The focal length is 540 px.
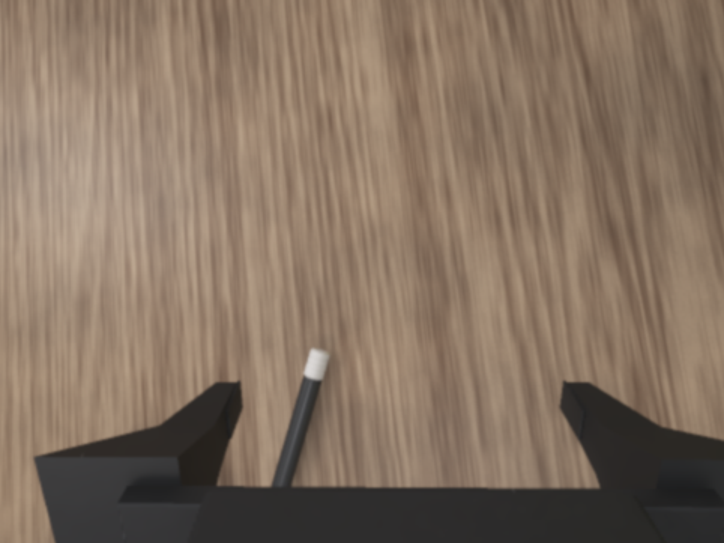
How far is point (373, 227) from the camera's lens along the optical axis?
27.1 centimetres

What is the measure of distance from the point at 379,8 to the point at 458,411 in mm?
210

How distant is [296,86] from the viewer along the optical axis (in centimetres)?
28.7

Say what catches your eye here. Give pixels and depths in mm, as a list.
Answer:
- pen (301,417): 259 mm

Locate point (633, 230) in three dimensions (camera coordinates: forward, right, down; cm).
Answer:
(24.6, 12.3, -1.9)

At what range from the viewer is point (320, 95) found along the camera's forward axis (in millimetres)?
283

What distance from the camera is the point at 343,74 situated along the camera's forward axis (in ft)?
0.925

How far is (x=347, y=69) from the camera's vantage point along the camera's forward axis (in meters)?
0.282

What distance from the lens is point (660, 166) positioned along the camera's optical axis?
246 millimetres

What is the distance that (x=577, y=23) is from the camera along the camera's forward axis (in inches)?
10.22

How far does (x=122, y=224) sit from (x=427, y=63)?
19.0 centimetres

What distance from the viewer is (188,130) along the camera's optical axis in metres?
0.298

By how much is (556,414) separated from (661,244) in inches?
3.52

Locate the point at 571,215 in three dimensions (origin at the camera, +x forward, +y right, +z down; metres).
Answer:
(0.252, 0.098, -0.026)
